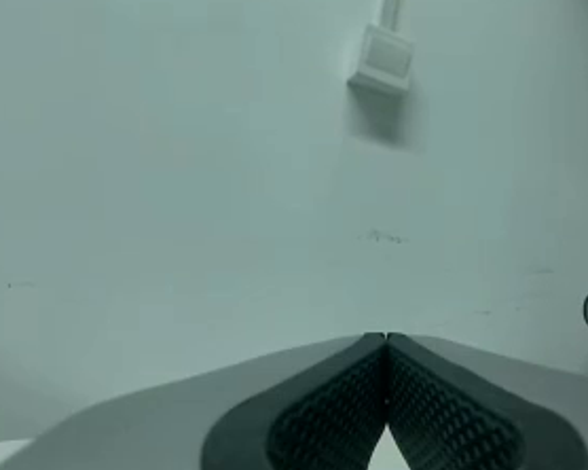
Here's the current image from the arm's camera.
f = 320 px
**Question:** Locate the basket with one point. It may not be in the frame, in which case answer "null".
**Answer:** null

